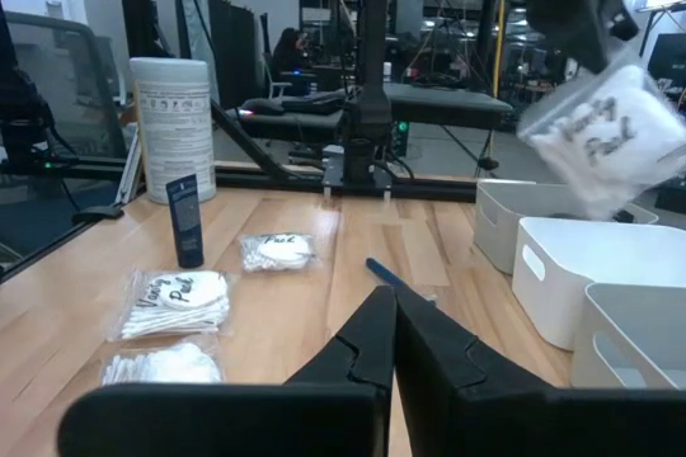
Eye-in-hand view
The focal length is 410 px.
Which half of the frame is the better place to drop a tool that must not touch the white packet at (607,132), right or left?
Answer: left
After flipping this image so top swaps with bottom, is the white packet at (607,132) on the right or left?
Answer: right
